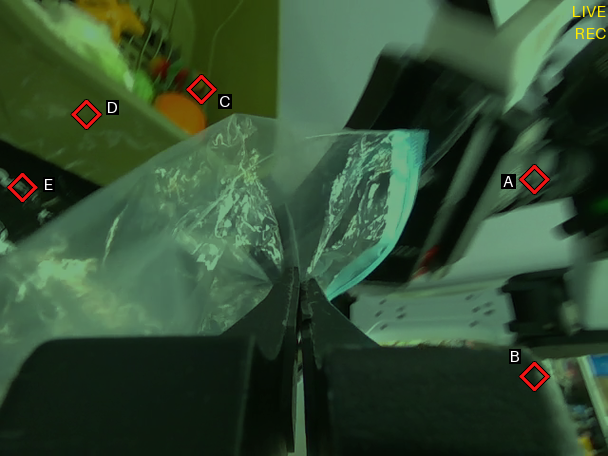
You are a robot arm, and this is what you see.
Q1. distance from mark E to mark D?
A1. 132 millimeters

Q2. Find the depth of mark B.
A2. 33 millimeters

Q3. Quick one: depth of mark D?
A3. 248 millimeters

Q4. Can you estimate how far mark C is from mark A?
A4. 412 millimeters

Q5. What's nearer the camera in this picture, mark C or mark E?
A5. mark E

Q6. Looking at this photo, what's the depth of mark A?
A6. 187 millimeters

